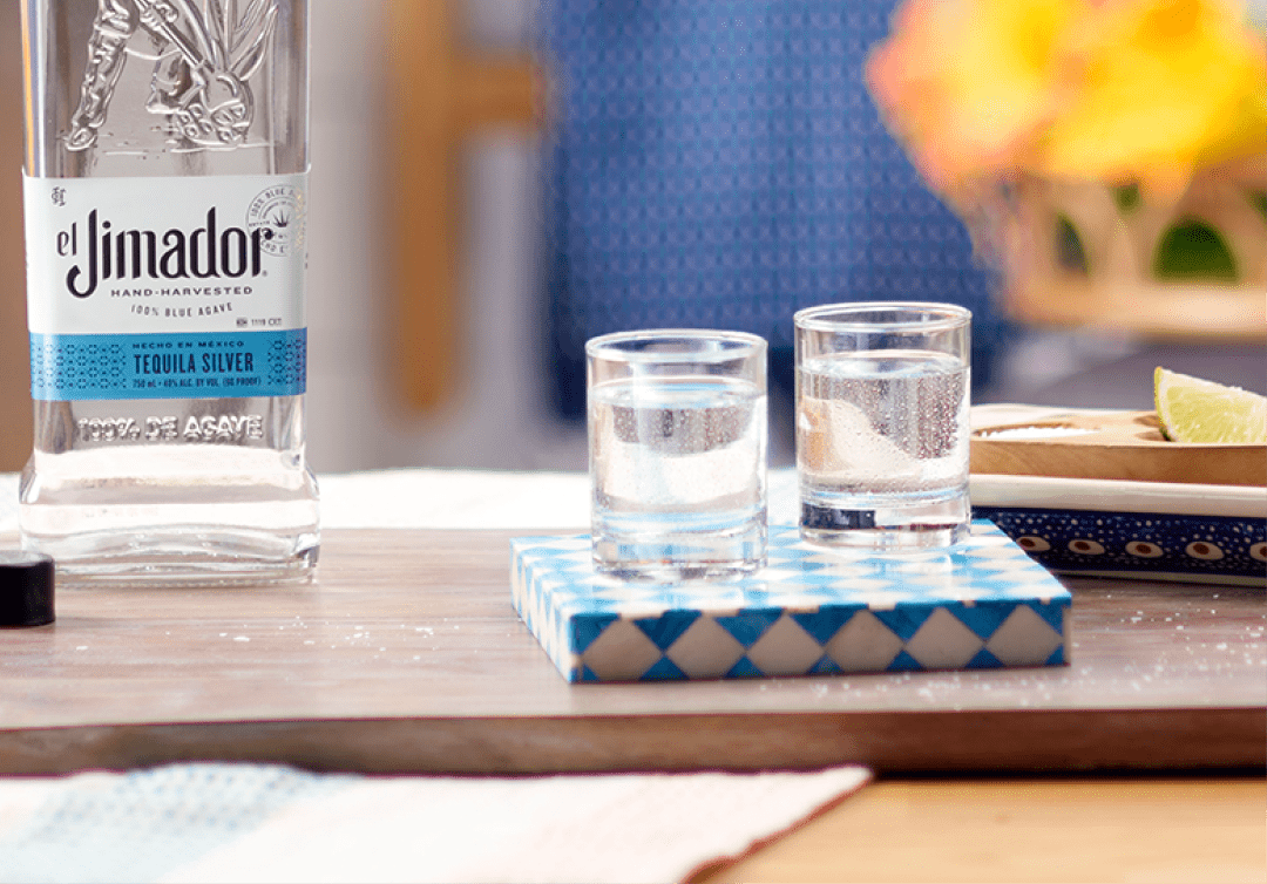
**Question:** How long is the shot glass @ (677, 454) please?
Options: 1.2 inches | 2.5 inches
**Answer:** 2.5 inches

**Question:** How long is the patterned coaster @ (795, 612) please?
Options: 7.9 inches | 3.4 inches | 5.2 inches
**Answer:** 5.2 inches

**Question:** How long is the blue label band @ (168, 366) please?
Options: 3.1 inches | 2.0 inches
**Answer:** 3.1 inches

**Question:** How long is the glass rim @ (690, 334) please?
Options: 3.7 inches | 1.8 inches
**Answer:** 1.8 inches

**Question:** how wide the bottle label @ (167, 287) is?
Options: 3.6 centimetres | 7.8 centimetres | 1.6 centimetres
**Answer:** 7.8 centimetres

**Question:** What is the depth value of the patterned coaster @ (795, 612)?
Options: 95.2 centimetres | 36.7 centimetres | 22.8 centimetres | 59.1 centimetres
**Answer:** 59.1 centimetres

